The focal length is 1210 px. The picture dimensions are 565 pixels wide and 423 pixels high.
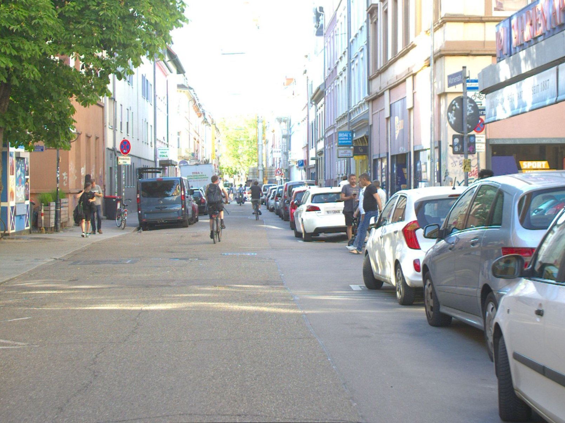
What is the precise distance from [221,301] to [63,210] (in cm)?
2513

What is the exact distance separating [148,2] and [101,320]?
14.8 m

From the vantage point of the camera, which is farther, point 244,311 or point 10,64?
point 10,64

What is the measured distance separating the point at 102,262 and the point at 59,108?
365 inches

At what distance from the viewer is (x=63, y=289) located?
17.9 m

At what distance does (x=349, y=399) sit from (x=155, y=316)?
18.6 ft

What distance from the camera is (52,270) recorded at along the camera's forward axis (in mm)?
22397

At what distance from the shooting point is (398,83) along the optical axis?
4498cm

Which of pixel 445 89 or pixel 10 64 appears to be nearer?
pixel 10 64

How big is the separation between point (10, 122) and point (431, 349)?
21.8 metres

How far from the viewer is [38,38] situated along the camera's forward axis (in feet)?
90.3

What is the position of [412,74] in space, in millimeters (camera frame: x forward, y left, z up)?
(41397, -4431, 4639)

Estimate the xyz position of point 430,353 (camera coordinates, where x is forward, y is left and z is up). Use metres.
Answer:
(11.12, -1.36, -1.30)

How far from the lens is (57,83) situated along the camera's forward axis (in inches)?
1219

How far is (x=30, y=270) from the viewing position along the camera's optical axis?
21983 millimetres

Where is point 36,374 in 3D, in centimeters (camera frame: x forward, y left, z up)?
(993, 203, -133)

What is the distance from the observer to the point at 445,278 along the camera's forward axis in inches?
500

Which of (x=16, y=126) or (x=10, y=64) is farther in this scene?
(x=16, y=126)

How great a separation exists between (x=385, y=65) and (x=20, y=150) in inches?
776

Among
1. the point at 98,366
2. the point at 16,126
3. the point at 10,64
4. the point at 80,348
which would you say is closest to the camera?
the point at 98,366

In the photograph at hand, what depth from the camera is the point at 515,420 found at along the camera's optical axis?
7557 mm

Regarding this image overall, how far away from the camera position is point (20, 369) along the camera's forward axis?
33.4ft

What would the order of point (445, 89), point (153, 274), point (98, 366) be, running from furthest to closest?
1. point (445, 89)
2. point (153, 274)
3. point (98, 366)
